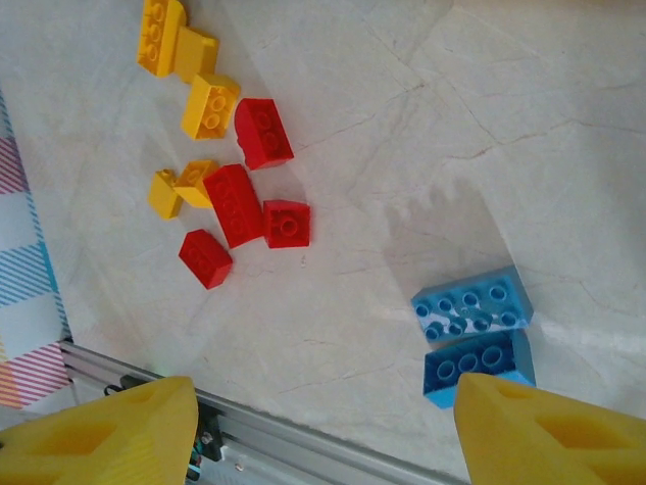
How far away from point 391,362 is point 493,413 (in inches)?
9.39

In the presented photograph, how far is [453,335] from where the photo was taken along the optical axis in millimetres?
243

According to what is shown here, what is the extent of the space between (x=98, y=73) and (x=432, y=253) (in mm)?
401

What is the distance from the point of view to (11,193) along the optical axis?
0.635 metres

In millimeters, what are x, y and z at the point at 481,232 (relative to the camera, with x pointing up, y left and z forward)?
(6, -95, 243)

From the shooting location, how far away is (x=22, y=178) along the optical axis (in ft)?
2.120

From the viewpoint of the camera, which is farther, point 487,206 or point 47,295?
point 47,295

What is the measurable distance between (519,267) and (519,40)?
12.3 cm

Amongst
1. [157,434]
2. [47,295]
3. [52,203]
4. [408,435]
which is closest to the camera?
[157,434]

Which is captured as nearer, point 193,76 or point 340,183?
point 340,183

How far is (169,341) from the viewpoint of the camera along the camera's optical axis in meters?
0.479

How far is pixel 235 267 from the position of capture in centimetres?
37.6

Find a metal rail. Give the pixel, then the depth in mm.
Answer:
[302, 447], 388 mm

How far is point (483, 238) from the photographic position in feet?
0.796

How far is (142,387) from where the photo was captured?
3.28 inches

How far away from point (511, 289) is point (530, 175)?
6.4cm

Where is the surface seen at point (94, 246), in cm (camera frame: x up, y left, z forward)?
(-0.5, 30.6, 52.9)

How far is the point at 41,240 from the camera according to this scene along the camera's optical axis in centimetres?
67.0
